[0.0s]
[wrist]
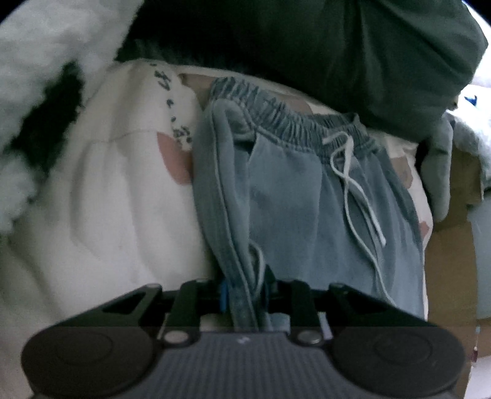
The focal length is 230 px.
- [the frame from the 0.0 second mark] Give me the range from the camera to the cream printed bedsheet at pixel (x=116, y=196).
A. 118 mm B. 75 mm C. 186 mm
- A
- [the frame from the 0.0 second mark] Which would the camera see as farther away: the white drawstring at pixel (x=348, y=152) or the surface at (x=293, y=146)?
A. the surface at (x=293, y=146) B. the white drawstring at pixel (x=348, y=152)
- B
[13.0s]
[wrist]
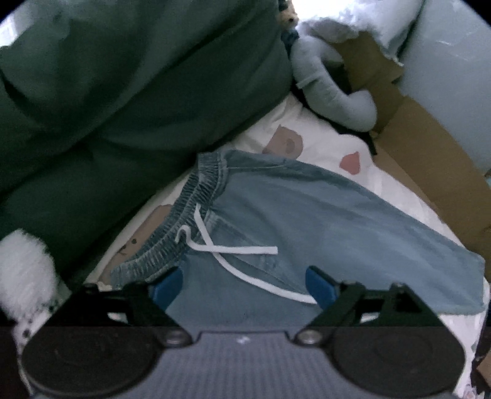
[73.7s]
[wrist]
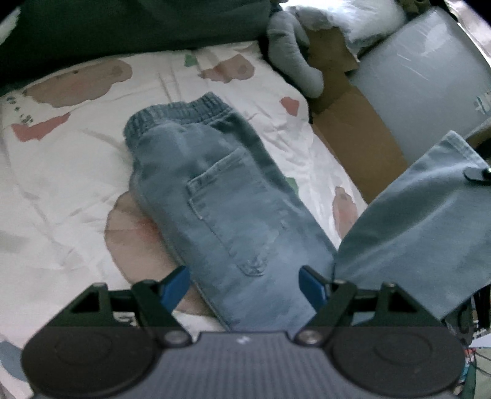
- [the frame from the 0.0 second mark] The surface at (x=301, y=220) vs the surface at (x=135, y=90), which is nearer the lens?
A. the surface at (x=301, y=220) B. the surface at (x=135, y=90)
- B
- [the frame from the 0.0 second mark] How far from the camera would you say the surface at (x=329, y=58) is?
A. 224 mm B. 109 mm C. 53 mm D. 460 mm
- A
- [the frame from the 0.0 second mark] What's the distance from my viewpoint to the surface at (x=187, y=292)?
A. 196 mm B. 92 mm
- B
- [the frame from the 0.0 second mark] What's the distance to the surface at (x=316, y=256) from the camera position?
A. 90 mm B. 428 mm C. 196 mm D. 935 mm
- C
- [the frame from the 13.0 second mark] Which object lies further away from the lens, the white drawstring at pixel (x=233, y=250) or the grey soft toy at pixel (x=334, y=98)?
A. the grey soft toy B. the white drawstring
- A
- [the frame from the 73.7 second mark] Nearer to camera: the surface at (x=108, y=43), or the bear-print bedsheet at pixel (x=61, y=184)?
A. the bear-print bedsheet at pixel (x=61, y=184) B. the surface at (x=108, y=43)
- A
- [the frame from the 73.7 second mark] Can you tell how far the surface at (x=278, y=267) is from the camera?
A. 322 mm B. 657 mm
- A
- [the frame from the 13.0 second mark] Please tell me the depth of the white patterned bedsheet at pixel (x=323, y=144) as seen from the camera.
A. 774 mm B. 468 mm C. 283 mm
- B
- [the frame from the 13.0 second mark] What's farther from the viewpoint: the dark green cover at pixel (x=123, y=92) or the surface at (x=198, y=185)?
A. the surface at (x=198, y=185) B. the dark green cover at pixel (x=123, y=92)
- A
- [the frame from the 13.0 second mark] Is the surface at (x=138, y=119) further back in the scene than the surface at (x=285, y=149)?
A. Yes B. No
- B
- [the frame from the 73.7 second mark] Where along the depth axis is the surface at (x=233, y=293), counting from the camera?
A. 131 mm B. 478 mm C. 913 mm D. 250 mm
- D
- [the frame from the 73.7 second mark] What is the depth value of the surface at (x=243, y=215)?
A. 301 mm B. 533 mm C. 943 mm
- A
